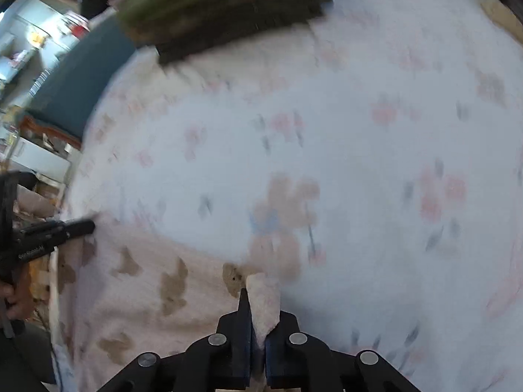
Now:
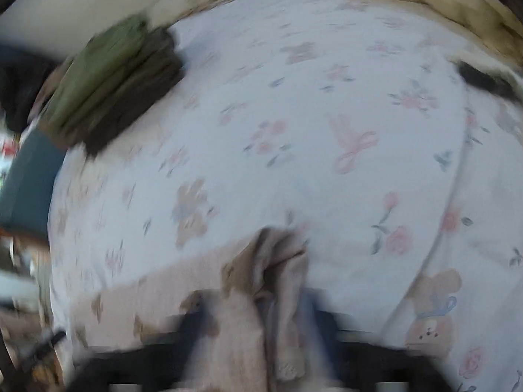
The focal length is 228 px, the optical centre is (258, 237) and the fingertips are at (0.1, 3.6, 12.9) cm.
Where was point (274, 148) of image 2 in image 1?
[443, 219]
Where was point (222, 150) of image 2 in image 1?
[366, 163]
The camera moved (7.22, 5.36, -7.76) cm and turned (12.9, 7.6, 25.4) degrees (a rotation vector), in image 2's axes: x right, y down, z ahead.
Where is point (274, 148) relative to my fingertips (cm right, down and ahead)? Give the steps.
Same point in image 1: (443, 219)
Lens distortion: too large to triangulate
Depth ≈ 20.2 cm
Right of the camera ≈ 1.5 cm
Down from the camera ≈ -8.3 cm
From the fingertips = (right, down, depth) − fingertips = (1.5, -8.3, 20.2) − (0.1, 3.6, 12.9) = (1.4, -11.9, 7.3) cm
Between the fingers? no
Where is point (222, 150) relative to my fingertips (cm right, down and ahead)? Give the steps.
Same point in image 1: (366, 163)
Lens distortion: too large to triangulate
Depth ≈ 23.3 cm
Right of the camera ≈ -4.0 cm
Down from the camera ≈ -9.4 cm
From the fingertips = (right, down, depth) − fingertips = (-4.0, -9.4, 23.3) − (0.1, 3.6, 12.9) = (-4.1, -13.0, 10.4) cm
Between the fingers? no
